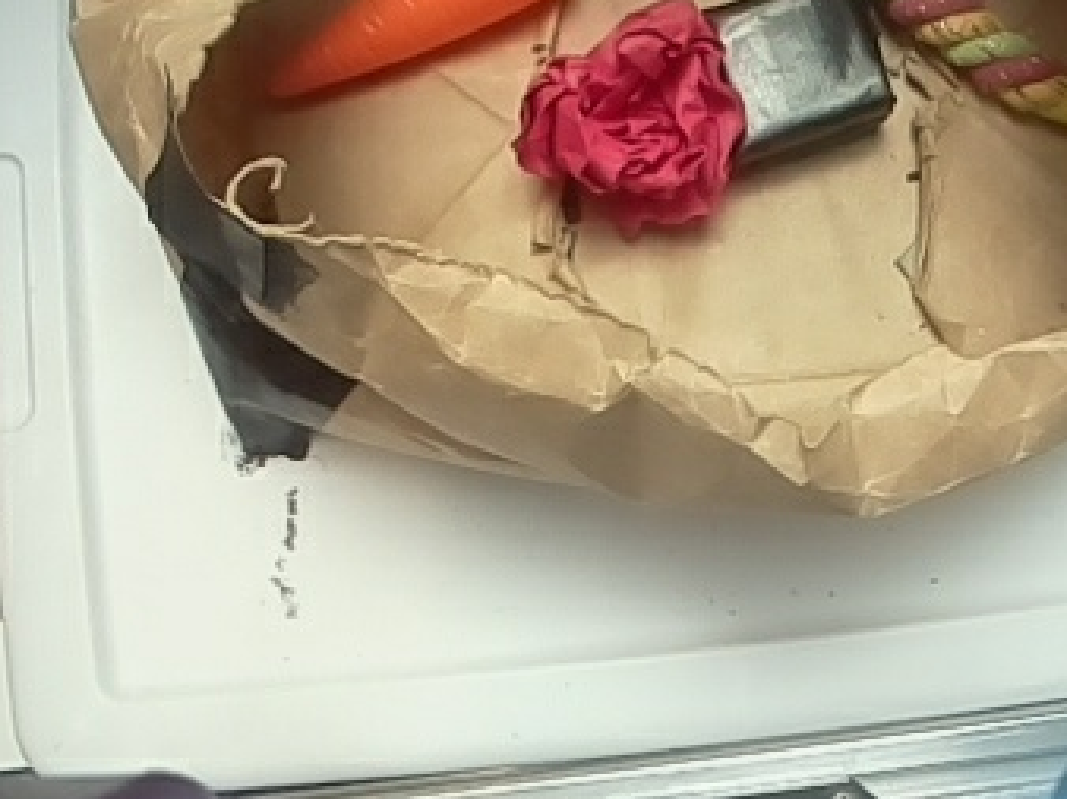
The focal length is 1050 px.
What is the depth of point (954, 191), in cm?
29.5
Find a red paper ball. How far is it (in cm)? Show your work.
Position in the image: (632, 118)
Endpoints: (591, 51), (694, 225)
Size in the image = √((694 − 591)² + (225 − 51)²) = 202 px
Real size ≈ 5.2 cm
Depth = focal length × real size / size in the image = 1050 × 5.2 / 202 = 27.0 cm
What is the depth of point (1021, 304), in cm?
29.1
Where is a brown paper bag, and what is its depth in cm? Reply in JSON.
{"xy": [702, 408], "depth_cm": 18.2}
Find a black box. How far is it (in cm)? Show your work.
Position in the image: (803, 67)
Endpoints: (736, 85), (880, 49)
Size in the image = √((880 − 736)² + (85 − 49)²) = 148 px
Real size ≈ 4.1 cm
Depth = focal length × real size / size in the image = 1050 × 4.1 / 148 = 29.1 cm
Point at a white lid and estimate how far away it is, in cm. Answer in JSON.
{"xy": [702, 598], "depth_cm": 28.2}
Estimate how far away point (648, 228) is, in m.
0.296
